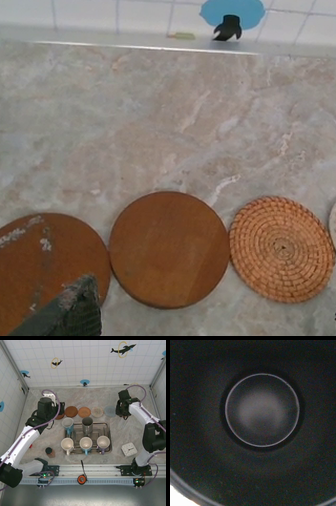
1. Find the distance between the worn brown coaster at 38,272 and the camera. Use centimetres. Leave out the unit.
33.3
2. Give the horizontal offset in the image from the fingertips to the worn brown coaster at 38,272. Use centimetres. Leave out the unit. Count left as positive.
14.5
